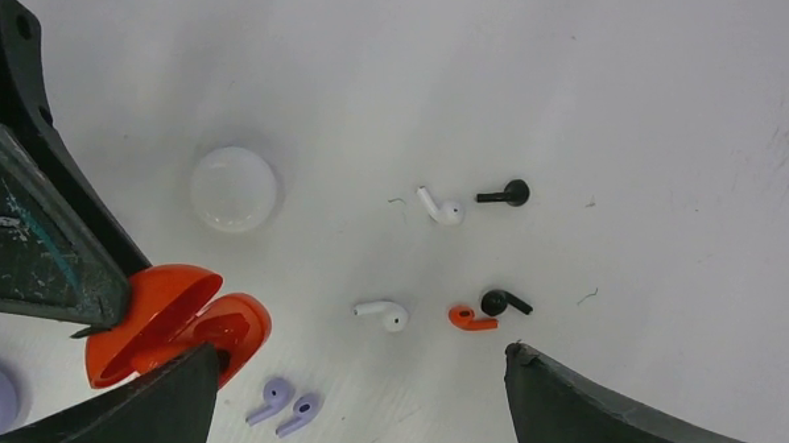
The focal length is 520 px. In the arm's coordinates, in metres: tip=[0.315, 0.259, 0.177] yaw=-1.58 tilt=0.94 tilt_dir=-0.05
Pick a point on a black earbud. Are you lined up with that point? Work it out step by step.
Black earbud: pixel (505, 301)
Spot straight below the gripper: (346, 338)
Offset right in the picture ≈ 0.096 m
Offset up in the picture ≈ 0.022 m
Picture right, in the arm's axes = (cos(yaw), sin(yaw)) = (cos(-1.58), sin(-1.58)) = (-0.009, -1.000)
Picture up, in the arm's axes = (-sin(yaw), cos(yaw)) = (1.000, -0.009)
Move = offset right × picture right + offset up × picture up = 0.096 × (-0.009, -1.000) + 0.022 × (1.000, -0.009) = (0.021, -0.096) m
Target = tip + move = (0.315, 0.259) + (0.021, -0.096) = (0.336, 0.163) m
Distance to move = √(0.021² + (-0.096)²) = 0.098 m
Lined up (within 0.02 m)? 0.098 ≥ 0.02, so no
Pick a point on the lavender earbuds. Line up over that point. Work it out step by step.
Lavender earbuds: pixel (281, 406)
Spot straight below the gripper: (346, 338)
Offset right in the picture ≈ -0.039 m
Offset up in the picture ≈ -0.040 m
Picture right, in the arm's axes = (cos(yaw), sin(yaw)) = (cos(-1.58), sin(-1.58)) = (-0.009, -1.000)
Picture up, in the arm's axes = (-sin(yaw), cos(yaw)) = (1.000, -0.009)
Move = offset right × picture right + offset up × picture up = -0.039 × (-0.009, -1.000) + (-0.040) × (1.000, -0.009) = (-0.040, 0.039) m
Target = tip + move = (0.315, 0.259) + (-0.040, 0.039) = (0.275, 0.298) m
Distance to move = √((-0.040)² + 0.039²) = 0.056 m
Already lined up (within 0.02 m)? 0.056 ≥ 0.02, so no
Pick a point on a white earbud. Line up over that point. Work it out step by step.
White earbud: pixel (388, 313)
Spot straight below the gripper: (346, 338)
Offset right in the picture ≈ 0.025 m
Offset up in the picture ≈ 0.014 m
Picture right, in the arm's axes = (cos(yaw), sin(yaw)) = (cos(-1.58), sin(-1.58)) = (-0.009, -1.000)
Picture up, in the arm's axes = (-sin(yaw), cos(yaw)) = (1.000, -0.009)
Move = offset right × picture right + offset up × picture up = 0.025 × (-0.009, -1.000) + 0.014 × (1.000, -0.009) = (0.014, -0.025) m
Target = tip + move = (0.315, 0.259) + (0.014, -0.025) = (0.329, 0.234) m
Distance to move = √(0.014² + (-0.025)²) = 0.029 m
Already lined up (within 0.02 m)? 0.029 ≥ 0.02, so no
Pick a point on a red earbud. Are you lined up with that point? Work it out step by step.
Red earbud: pixel (473, 319)
Spot straight below the gripper: (346, 338)
Offset right in the picture ≈ 0.076 m
Offset up in the picture ≈ 0.011 m
Picture right, in the arm's axes = (cos(yaw), sin(yaw)) = (cos(-1.58), sin(-1.58)) = (-0.009, -1.000)
Picture up, in the arm's axes = (-sin(yaw), cos(yaw)) = (1.000, -0.009)
Move = offset right × picture right + offset up × picture up = 0.076 × (-0.009, -1.000) + 0.011 × (1.000, -0.009) = (0.010, -0.076) m
Target = tip + move = (0.315, 0.259) + (0.010, -0.076) = (0.325, 0.183) m
Distance to move = √(0.010² + (-0.076)²) = 0.077 m
Lined up (within 0.02 m)? 0.077 ≥ 0.02, so no
